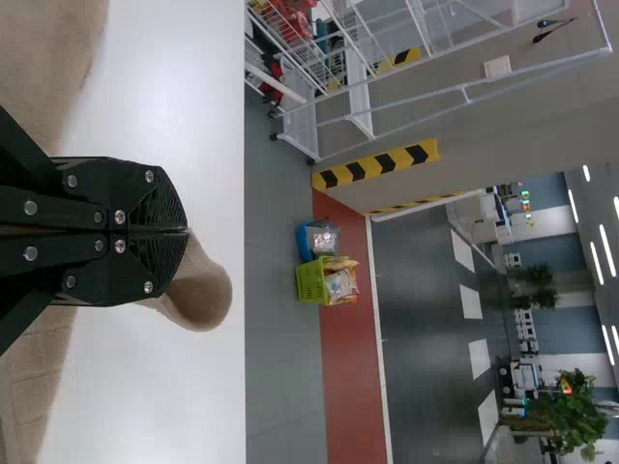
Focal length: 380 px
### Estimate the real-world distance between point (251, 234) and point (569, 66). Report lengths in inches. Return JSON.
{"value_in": 63.4}

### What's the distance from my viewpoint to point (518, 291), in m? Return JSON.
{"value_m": 12.463}

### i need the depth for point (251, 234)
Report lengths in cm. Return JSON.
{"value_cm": 183.4}

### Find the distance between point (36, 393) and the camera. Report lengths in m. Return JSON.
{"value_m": 0.293}

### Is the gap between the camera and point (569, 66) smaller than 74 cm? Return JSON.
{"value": false}

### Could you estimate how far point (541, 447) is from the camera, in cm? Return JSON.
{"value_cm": 790.9}

